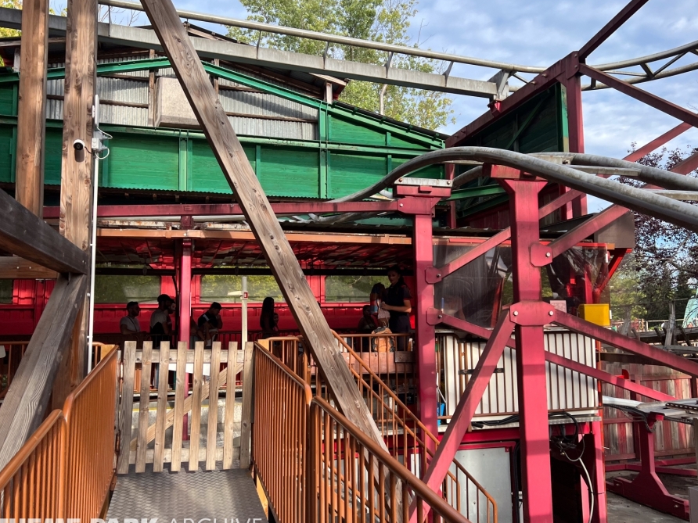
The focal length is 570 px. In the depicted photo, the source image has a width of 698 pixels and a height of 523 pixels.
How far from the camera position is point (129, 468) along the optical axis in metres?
6.64

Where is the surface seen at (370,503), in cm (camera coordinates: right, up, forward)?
(10, -109, 257)

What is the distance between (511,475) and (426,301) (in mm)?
4143

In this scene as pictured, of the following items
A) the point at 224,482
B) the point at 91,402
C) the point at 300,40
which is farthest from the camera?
the point at 300,40

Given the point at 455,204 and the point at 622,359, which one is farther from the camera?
the point at 455,204

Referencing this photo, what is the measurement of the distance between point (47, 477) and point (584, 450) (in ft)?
34.1

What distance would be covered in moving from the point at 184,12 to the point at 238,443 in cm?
993

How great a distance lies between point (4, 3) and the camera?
2201 cm

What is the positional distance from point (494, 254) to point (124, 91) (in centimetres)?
984

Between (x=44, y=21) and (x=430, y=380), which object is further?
(x=430, y=380)

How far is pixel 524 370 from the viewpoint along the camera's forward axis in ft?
18.8

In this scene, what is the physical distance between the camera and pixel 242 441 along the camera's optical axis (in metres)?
6.69

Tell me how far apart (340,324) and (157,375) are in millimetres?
8481

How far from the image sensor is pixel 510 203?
6079 mm

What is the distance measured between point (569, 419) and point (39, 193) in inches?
359

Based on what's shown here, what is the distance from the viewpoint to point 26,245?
2.86 meters

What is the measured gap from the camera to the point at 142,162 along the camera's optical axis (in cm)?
1337

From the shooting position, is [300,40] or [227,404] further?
[300,40]

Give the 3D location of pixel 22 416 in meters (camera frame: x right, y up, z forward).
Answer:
(-1.82, -0.86, 3.22)

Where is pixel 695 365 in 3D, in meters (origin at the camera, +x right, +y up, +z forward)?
(3.58, -1.07, 5.81)

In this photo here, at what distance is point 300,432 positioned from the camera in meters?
3.96

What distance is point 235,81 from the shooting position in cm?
1458

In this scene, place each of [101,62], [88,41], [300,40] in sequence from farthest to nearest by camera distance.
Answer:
[300,40], [101,62], [88,41]
